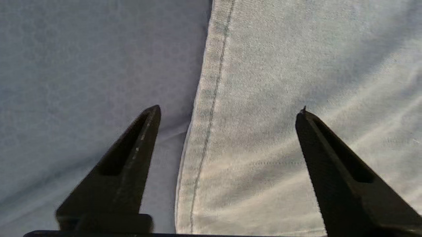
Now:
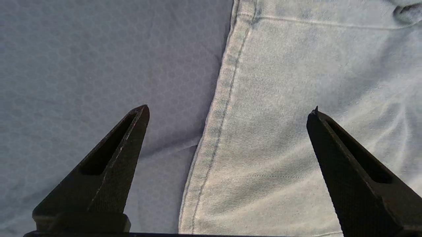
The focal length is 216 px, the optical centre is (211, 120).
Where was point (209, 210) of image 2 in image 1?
[209, 204]
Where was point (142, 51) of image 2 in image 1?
[109, 24]
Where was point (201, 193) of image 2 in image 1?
[196, 186]
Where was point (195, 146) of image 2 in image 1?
[184, 133]
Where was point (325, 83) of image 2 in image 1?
[336, 48]
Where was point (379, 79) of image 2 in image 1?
[405, 38]
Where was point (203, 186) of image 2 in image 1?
[197, 178]
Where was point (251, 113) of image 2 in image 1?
[247, 90]
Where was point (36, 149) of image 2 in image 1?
[1, 147]
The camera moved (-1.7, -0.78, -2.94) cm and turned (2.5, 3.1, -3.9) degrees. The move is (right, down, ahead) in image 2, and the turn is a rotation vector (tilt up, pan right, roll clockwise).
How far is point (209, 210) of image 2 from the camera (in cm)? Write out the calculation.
In image 1: (209, 204)
Lens distortion: small
Without the rotation = (209, 204) rotated by (-2.5, -3.1, 3.9) degrees = (191, 215)
Shift in x = 191 - 209 = -18 px
Pixels from centre = 191 - 211 = -20 px
Depth = (focal length × move right - pixels from centre × move ahead) / shift = (216 × (-1.7) - (-20) × (-2.94)) / (-18) = (-367.2 - 58.8) / (-18) = -426 / (-18) = 23.7 cm
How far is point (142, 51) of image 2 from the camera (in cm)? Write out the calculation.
In image 1: (109, 24)
Lens distortion: small
Without the rotation = (109, 24) rotated by (-2.5, -3.1, 3.9) degrees = (103, 26)
Shift in x = 103 - 142 = -39 px
Pixels from centre = 103 - 211 = -108 px
Depth = (focal length × move right - pixels from centre × move ahead) / shift = (216 × (-1.7) - (-108) × (-2.94)) / (-39) = (-367.2 - 317.52) / (-39) = -684.72 / (-39) = 17.6 cm
